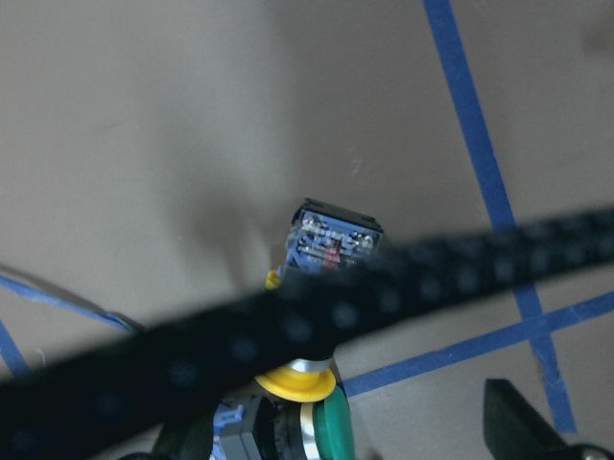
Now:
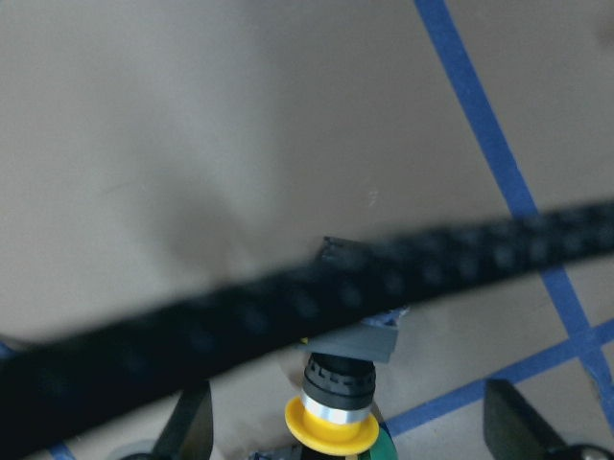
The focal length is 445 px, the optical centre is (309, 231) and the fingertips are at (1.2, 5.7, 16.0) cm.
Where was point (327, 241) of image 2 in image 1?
[307, 201]
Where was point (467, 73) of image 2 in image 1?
[458, 58]
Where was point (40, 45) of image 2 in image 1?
out of view
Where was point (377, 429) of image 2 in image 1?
[334, 384]
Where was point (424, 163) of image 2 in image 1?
[408, 140]
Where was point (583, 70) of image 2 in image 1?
[566, 70]
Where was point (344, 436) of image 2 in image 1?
[303, 385]
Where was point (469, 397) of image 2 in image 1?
[424, 367]
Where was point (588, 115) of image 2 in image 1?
[565, 113]
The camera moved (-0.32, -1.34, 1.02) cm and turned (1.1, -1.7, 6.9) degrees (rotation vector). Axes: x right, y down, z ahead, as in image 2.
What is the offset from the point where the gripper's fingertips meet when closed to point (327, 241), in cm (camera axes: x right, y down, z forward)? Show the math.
Same point in image 1: (307, 201)
Lens distortion: small
With the camera's turn undone = (307, 201) rotated by (-1.1, 1.7, -6.9) degrees = (317, 209)
Shift in y = 209 - 241 = -32 px
Pixels from centre = 209 - 231 = -22 px
Depth = (focal length × move down - pixels from centre × move ahead) / shift = (445 × (-1.34) - (-22) × 1.02) / (-32) = (-596.3 - (-22.44)) / (-32) = -573.86 / (-32) = 17.9 cm
Right of the camera = (x - centre x) × depth / focal length = (327 - 309) × 17.9 / 445 = 0.7 cm
Down from the camera = (y - centre y) × depth / focal length = (241 - 231) × 17.9 / 445 = 0.4 cm
Offset = (right, down, depth) - fingertips = (0.7, 0.4, 17.9) - (1.2, 5.7, 16.0) = (-0.5, -5.3, 1.9) cm
Between the fingers? no
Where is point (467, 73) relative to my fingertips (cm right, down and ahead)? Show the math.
Same point in image 1: (458, 58)
Lens distortion: small
With the camera's turn undone = (458, 58) rotated by (-1.1, 1.7, -6.9) degrees = (450, 49)
Shift in y = 49 - 73 = -24 px
Pixels from centre = 49 - 231 = -182 px
Depth = (focal length × move down - pixels from centre × move ahead) / shift = (445 × (-1.34) - (-182) × 1.02) / (-24) = (-596.3 - (-185.64)) / (-24) = -410.66 / (-24) = 17.1 cm
Right of the camera = (x - centre x) × depth / focal length = (467 - 309) × 17.1 / 445 = 6.1 cm
Down from the camera = (y - centre y) × depth / focal length = (73 - 231) × 17.1 / 445 = -6.1 cm
Offset = (right, down, depth) - fingertips = (6.1, -6.1, 17.1) - (1.2, 5.7, 16.0) = (4.9, -11.8, 1.1) cm
Between the fingers? no
